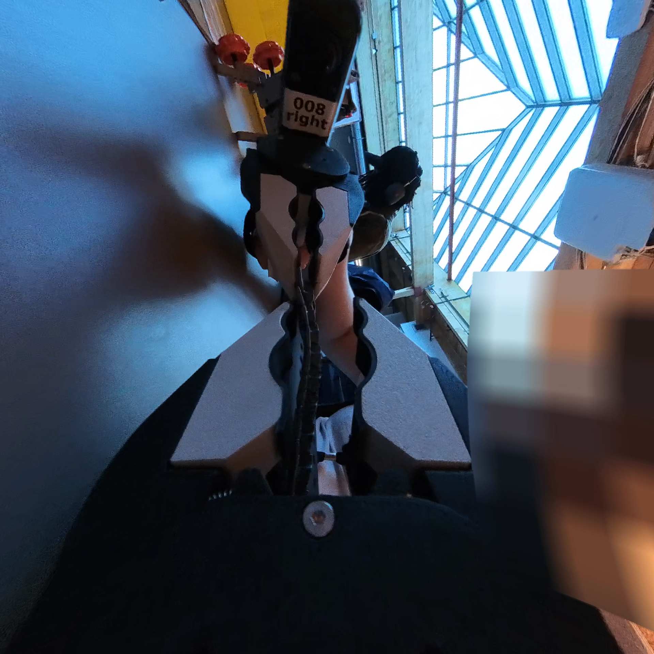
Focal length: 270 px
Distance between point (78, 298) and point (182, 307) please
Use m.
Answer: around 0.055 m
How far into the scene is point (192, 193), counting from the camera? Use m.
Answer: around 0.184 m
the depth at point (223, 79)? Use m.
Answer: around 0.330 m
